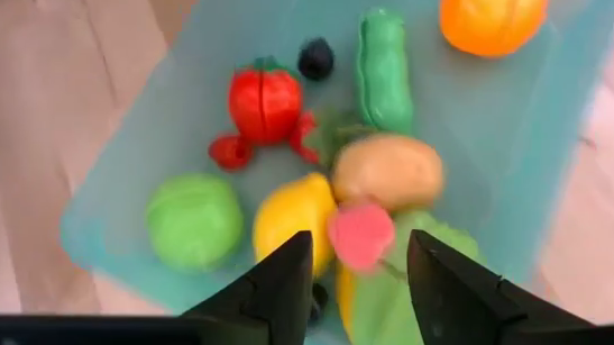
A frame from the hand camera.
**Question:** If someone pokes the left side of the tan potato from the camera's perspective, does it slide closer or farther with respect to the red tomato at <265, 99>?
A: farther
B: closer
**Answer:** A

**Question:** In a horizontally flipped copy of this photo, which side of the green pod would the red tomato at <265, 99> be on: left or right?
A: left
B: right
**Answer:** B

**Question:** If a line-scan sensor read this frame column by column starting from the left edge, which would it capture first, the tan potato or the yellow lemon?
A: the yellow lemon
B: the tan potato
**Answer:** A

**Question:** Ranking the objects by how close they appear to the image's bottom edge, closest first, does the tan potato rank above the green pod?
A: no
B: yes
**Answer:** B

